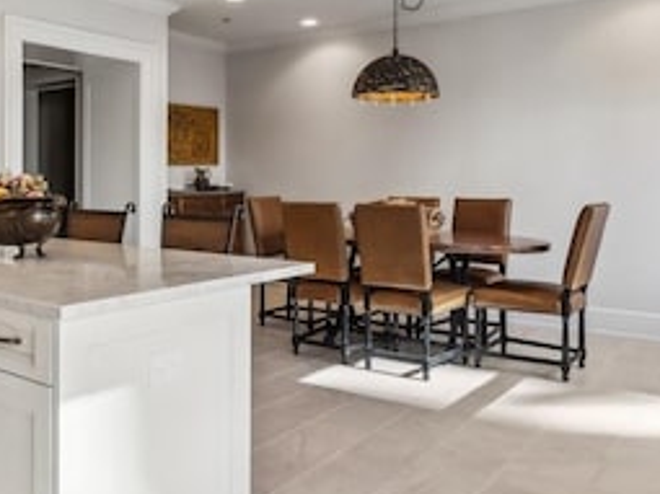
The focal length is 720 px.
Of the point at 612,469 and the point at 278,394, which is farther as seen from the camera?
the point at 278,394

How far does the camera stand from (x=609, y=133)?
18.7 feet

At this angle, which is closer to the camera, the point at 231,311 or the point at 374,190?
the point at 231,311

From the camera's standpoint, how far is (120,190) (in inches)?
233

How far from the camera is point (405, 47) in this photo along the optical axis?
256 inches

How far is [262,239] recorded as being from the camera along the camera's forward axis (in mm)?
5492

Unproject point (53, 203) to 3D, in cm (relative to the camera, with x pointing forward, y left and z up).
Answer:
(220, 89, 14)

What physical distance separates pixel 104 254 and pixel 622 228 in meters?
4.43

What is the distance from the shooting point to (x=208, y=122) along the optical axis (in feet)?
24.4

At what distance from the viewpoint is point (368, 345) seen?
4477 millimetres

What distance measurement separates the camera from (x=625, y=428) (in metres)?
3.68

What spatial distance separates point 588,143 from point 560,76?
573 mm

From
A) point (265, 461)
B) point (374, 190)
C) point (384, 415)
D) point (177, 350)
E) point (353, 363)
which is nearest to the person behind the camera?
point (177, 350)

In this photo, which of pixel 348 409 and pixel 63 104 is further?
pixel 63 104

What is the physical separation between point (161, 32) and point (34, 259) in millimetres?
3990

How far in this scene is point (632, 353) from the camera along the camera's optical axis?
5.17 meters

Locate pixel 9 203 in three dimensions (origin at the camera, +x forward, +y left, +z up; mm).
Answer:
(2133, 1005, 137)

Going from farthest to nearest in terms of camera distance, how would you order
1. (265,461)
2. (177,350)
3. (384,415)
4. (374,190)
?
1. (374,190)
2. (384,415)
3. (265,461)
4. (177,350)

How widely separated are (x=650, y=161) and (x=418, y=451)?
3.37m

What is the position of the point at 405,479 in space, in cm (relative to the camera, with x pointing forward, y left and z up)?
(295, -27, -89)

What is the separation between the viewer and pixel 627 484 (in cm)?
302

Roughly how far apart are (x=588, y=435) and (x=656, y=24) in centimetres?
334

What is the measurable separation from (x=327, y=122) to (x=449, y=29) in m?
1.46
